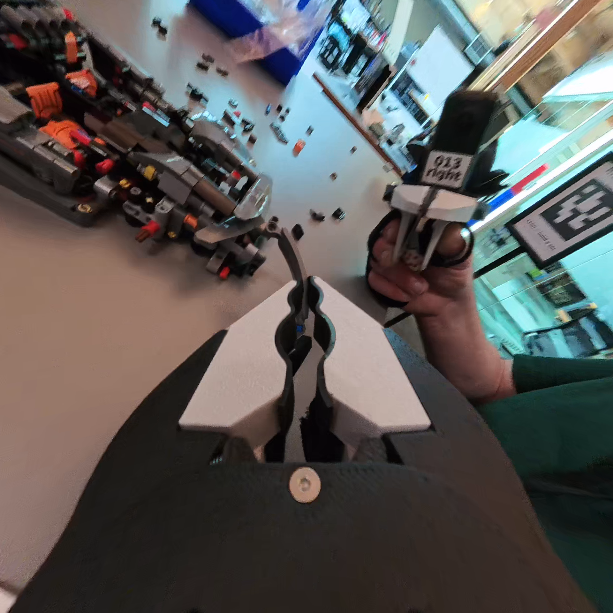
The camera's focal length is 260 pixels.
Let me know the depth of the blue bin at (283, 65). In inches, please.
17.7 inches.
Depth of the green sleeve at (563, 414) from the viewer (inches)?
10.7 inches.
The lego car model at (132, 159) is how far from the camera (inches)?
5.6 inches.
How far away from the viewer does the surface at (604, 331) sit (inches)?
86.3 inches.
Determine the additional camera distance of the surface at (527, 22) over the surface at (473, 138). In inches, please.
148.4 inches.
